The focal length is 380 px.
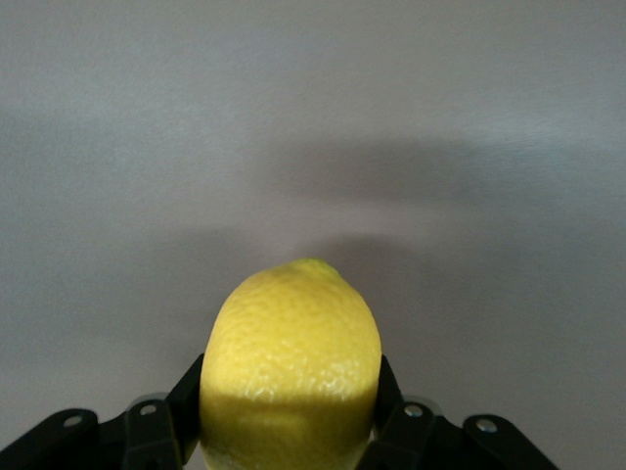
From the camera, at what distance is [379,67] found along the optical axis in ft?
0.627

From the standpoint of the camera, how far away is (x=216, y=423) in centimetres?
11.2

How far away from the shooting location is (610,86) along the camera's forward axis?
19.5cm

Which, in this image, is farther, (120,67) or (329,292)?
(120,67)

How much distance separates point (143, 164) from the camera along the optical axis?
0.200 metres

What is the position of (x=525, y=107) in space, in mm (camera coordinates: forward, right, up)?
(197, 110, 69)

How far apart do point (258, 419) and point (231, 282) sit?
0.385ft

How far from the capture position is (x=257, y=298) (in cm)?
12.0

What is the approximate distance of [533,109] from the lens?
7.75 inches

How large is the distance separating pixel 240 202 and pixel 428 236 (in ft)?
0.348

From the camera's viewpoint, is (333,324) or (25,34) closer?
(333,324)

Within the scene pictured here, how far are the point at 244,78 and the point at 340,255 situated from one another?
10.6 cm

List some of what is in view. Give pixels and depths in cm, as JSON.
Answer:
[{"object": "lemon", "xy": [290, 367], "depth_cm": 10.7}]

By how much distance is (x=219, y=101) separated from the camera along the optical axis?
194mm

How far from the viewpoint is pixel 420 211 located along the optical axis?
209mm

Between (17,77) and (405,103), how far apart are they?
0.197 meters

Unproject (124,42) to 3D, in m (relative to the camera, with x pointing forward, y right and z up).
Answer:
(0.187, -0.095, 0.098)

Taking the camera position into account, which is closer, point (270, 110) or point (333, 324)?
point (333, 324)
